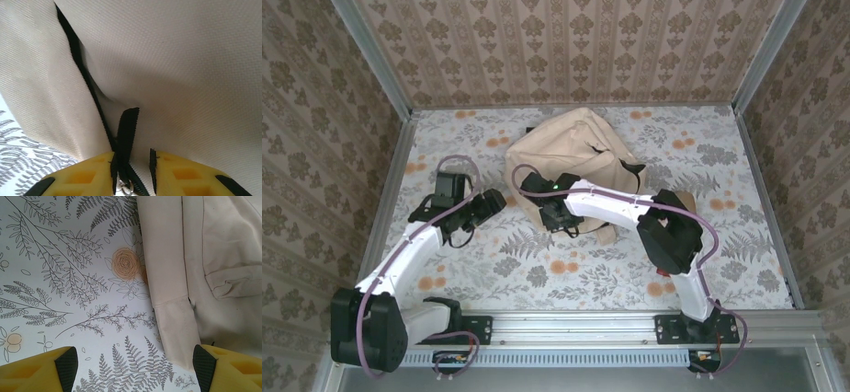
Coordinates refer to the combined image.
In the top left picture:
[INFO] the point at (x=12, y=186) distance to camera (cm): 13.7
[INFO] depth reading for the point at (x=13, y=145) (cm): 13.0
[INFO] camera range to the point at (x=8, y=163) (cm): 13.3
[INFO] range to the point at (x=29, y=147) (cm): 13.1
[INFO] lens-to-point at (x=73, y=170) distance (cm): 7.0
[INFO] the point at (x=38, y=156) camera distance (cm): 13.4
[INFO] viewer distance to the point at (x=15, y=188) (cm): 13.8
